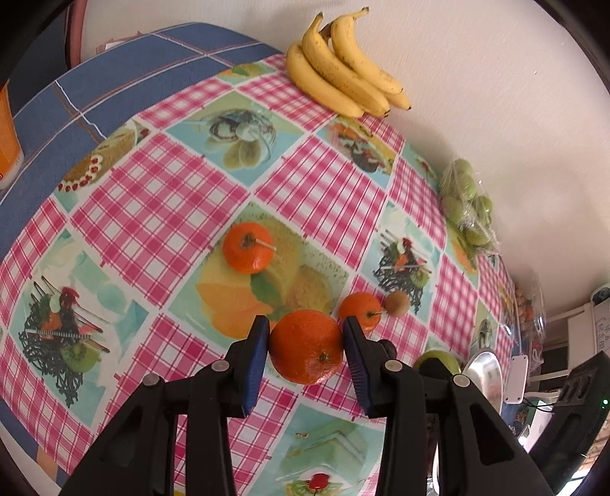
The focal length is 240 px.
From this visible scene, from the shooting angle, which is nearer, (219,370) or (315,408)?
(219,370)

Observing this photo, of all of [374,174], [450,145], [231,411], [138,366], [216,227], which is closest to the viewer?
[231,411]

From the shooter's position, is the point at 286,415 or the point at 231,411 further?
the point at 286,415

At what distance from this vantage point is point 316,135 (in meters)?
0.26

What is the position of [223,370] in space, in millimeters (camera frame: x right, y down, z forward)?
(-28, 37, 72)

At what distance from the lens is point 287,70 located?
0.28m

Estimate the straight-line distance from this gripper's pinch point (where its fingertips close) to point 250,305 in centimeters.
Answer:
5.9

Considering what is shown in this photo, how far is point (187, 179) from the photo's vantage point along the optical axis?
0.589 ft

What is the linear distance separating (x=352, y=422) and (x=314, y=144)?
30.1 centimetres

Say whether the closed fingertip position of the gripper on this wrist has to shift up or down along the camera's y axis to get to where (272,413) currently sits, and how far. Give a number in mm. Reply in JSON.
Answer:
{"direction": "down", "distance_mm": 81}

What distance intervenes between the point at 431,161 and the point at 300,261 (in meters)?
0.38

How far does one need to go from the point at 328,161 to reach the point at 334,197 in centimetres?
5.0

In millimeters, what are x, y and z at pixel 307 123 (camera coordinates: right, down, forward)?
(5, -179, 265)

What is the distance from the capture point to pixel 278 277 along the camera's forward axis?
19.1 centimetres

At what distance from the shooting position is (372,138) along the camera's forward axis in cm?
32.7

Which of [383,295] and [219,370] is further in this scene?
[383,295]

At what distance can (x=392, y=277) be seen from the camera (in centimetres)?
24.6

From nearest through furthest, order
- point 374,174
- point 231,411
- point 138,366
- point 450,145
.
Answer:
point 231,411 < point 138,366 < point 374,174 < point 450,145

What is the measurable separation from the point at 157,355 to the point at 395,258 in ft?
0.83

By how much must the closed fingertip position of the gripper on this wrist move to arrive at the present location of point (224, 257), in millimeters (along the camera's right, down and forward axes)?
(-57, -38, 31)

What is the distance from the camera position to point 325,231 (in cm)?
22.5

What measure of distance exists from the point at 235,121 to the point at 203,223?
134mm

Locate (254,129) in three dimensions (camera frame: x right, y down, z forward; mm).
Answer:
(-55, -147, 227)

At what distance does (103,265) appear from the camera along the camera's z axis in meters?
0.13

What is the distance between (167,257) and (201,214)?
4.6cm

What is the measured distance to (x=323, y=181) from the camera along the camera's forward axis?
24.5 cm

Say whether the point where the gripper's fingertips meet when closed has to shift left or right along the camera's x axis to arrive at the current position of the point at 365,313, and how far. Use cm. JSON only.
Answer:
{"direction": "right", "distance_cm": 4.9}
